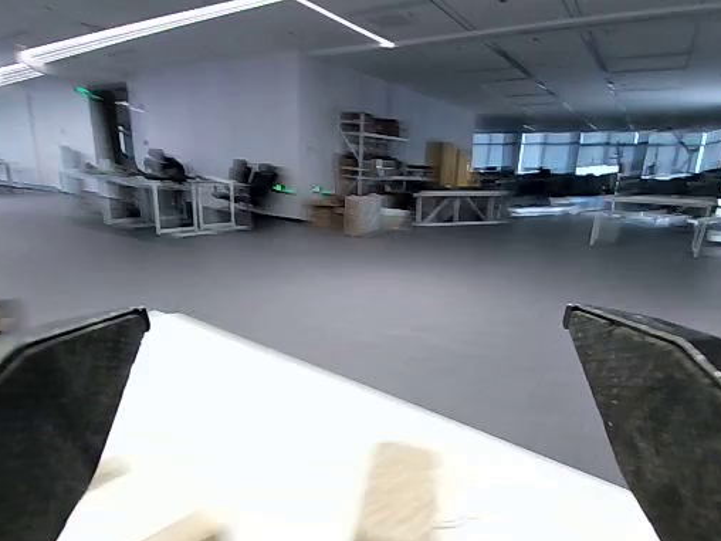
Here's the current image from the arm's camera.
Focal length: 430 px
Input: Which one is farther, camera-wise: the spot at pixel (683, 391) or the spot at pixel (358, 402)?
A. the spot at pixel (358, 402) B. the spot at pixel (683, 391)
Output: A
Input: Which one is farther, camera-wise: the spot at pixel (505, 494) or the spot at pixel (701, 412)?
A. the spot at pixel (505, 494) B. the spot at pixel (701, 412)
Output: A
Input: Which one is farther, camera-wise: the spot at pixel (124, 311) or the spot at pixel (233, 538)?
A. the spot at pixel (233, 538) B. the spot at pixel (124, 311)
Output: A
